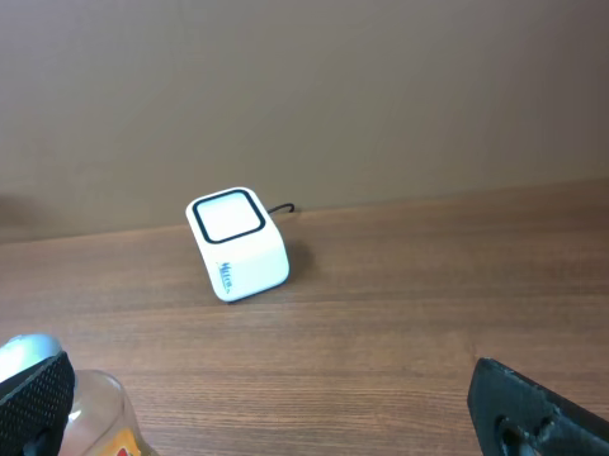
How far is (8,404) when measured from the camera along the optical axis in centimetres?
6.8

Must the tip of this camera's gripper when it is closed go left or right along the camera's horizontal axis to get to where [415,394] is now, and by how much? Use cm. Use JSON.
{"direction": "right", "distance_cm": 8.9}

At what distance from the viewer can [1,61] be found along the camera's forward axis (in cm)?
57.1

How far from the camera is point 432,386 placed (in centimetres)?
31.5

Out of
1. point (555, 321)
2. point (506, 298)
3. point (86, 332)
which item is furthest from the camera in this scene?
point (86, 332)

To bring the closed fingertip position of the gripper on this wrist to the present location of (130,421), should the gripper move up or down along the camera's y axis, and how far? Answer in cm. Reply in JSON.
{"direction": "down", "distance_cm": 6.3}

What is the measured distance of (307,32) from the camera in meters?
0.522

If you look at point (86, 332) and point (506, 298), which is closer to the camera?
point (506, 298)

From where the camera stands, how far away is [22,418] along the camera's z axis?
0.072 meters

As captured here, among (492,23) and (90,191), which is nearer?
(492,23)

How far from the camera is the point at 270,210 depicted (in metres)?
0.646

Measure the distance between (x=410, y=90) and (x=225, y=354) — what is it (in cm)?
40.0

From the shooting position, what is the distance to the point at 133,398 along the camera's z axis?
0.343 m

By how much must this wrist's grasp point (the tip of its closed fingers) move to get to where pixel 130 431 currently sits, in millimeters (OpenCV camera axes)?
(-78, 66, 102)

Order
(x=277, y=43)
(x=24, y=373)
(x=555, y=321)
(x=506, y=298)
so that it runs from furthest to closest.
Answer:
(x=277, y=43) → (x=506, y=298) → (x=555, y=321) → (x=24, y=373)

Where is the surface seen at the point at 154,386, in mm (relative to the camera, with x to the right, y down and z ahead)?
(-133, 140, 352)

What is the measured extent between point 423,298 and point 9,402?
382 millimetres

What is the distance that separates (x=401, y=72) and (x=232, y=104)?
0.751ft

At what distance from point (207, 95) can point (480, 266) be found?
41.2cm

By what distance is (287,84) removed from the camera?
0.554m

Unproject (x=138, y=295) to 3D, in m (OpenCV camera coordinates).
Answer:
(-0.204, 0.083, 0.491)

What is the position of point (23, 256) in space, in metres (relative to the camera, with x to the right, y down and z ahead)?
(-0.478, 0.049, 0.660)

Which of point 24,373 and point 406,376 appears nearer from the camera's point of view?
point 24,373

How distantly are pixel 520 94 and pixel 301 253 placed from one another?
1.120 feet

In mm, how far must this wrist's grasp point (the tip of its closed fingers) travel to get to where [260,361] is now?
284

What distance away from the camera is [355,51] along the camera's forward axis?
0.528 meters

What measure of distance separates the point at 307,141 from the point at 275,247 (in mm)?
203
